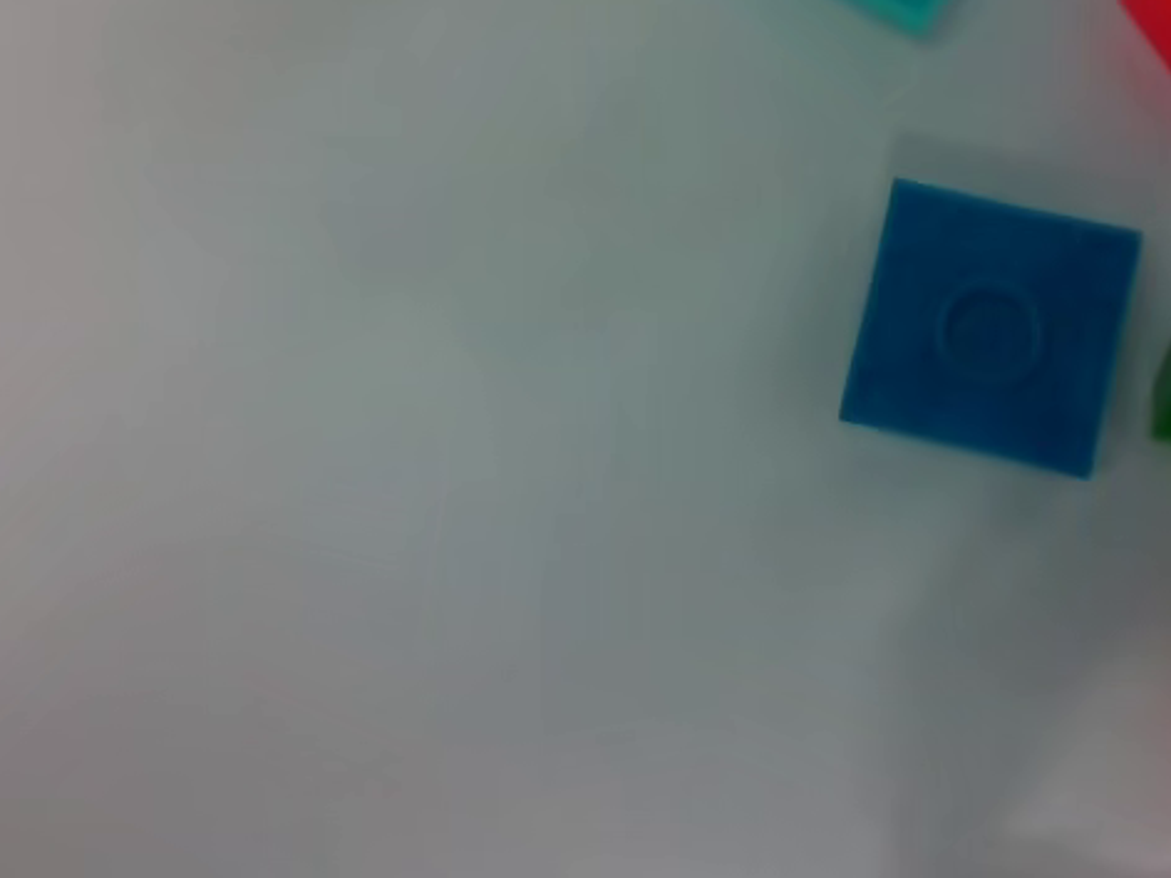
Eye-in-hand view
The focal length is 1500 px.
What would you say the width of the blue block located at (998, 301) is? Close to 32 mm.
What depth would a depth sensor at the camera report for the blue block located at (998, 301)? About 189 mm from the camera.
